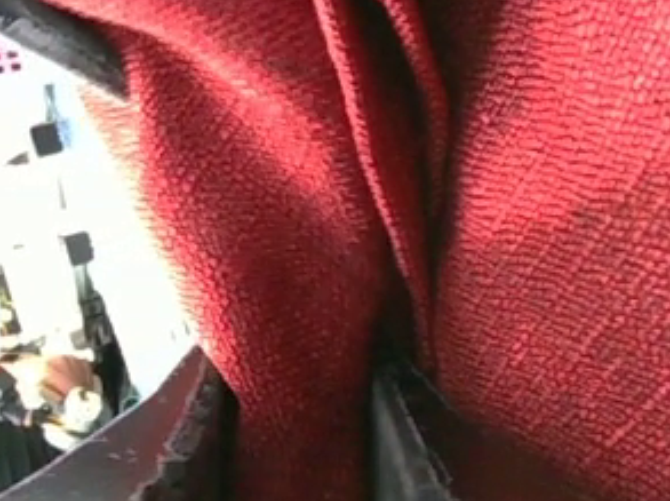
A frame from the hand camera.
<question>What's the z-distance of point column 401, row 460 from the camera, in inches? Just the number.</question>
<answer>3.9</answer>
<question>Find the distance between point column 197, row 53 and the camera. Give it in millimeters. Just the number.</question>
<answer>92</answer>
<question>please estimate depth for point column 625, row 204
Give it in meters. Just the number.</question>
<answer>0.077</answer>
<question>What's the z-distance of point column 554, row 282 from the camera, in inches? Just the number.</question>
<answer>3.5</answer>
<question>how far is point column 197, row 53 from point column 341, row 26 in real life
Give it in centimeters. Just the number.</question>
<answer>1.5</answer>
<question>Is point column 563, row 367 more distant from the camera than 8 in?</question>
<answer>No</answer>
